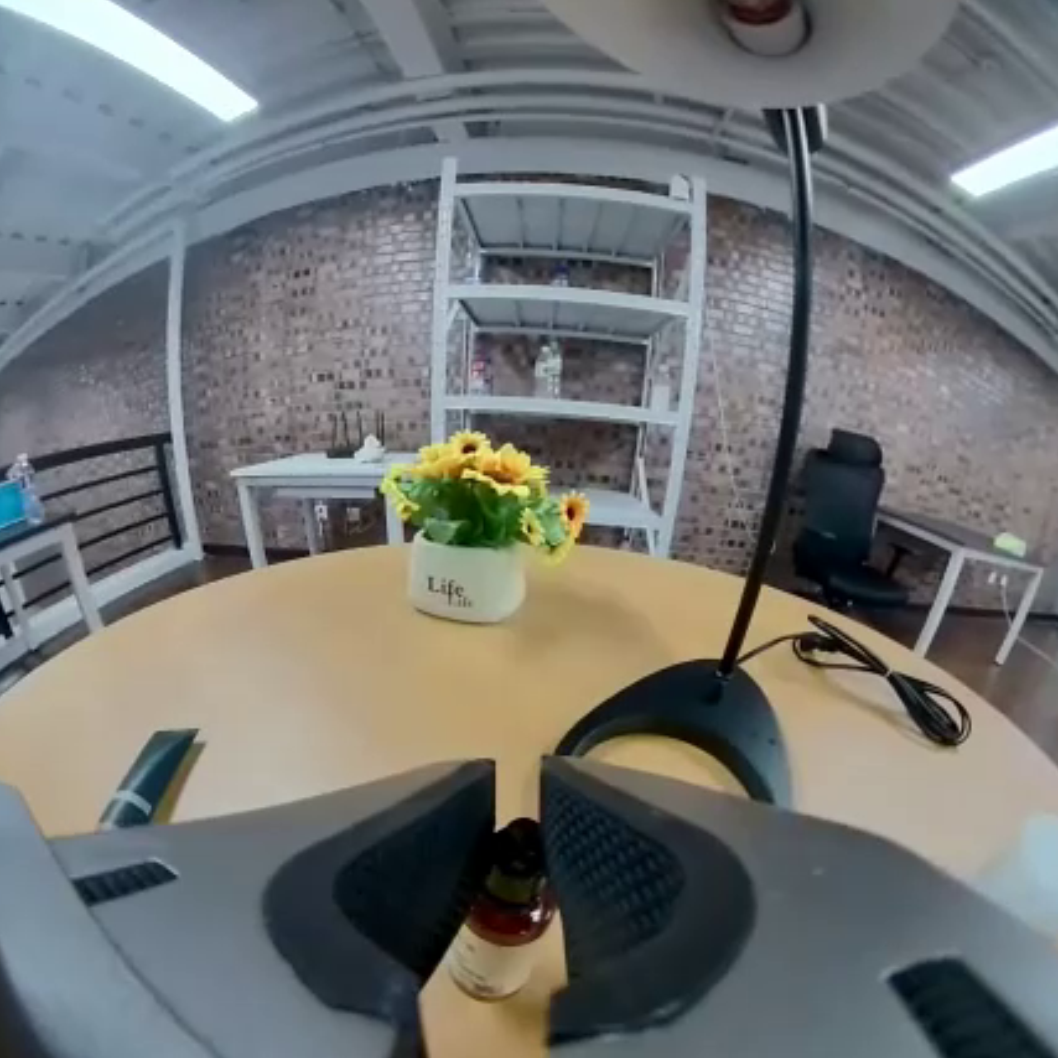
Input: How wide does the white flower pot measure? No need to be exact.
Output: 7 cm.
Input: I'd like the real length of the white flower pot, please. No need to be exact.
Output: 12 cm.
Input: At what distance from the camera does the white flower pot appear? No need to be exact.
Output: 36 cm.
